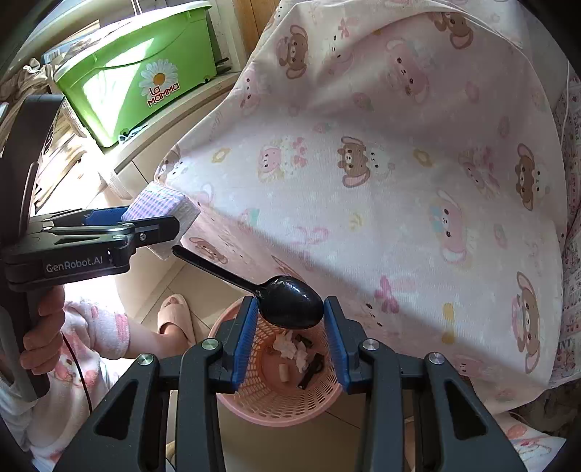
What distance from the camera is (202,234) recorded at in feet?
1.278

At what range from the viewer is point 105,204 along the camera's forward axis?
37.4 centimetres

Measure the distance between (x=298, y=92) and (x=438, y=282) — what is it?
325mm

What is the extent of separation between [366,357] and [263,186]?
0.199 m

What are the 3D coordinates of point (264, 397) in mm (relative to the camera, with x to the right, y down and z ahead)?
(-55, 325, 392)

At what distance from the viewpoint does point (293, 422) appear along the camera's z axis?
0.854 feet

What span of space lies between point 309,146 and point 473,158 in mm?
225

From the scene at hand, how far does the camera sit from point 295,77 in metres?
0.280

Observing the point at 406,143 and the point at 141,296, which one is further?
the point at 141,296

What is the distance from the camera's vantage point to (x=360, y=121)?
10.59 inches

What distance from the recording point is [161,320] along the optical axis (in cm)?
53.0

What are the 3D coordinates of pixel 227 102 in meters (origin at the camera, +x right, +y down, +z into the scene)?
(-0.093, -0.209, 0.272)

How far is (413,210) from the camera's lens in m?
0.188

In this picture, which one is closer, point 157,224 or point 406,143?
point 157,224

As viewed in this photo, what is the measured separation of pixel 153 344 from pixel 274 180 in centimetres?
44.1

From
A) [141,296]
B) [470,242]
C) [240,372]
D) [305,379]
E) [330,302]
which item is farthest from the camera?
[141,296]

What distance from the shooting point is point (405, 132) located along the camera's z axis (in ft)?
0.805
